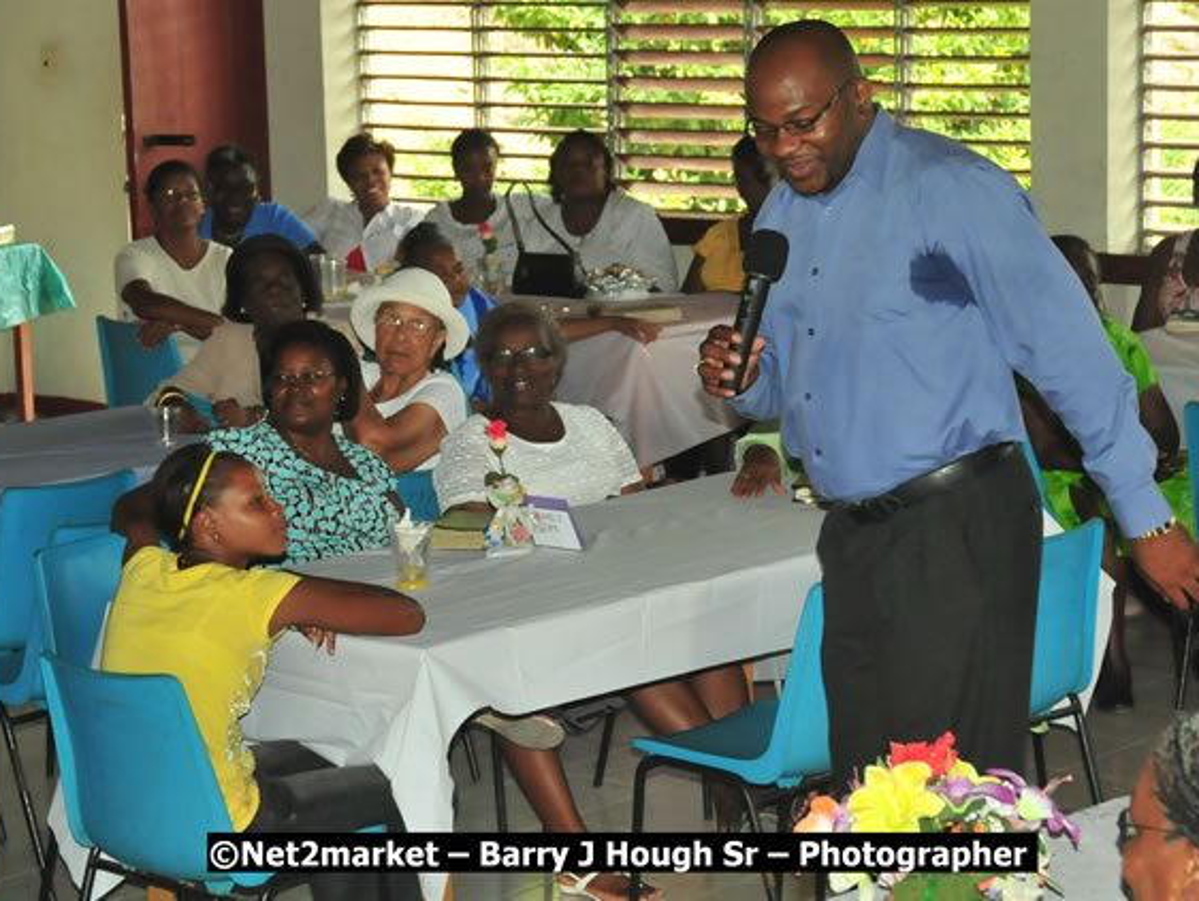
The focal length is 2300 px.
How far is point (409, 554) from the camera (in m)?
4.668
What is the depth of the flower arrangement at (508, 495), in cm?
500.0
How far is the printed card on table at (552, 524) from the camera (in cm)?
500.4
